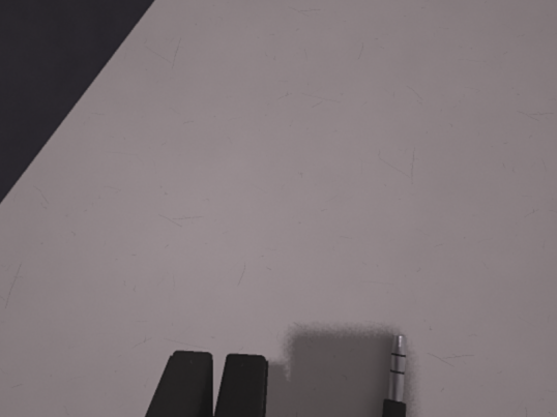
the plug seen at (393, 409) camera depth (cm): 16.2
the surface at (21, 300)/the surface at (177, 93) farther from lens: surface at (177, 93)
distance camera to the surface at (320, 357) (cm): 17.6
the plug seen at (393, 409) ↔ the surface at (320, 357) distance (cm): 3.8
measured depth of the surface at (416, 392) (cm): 17.3
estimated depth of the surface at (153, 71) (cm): 21.6
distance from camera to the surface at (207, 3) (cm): 23.1
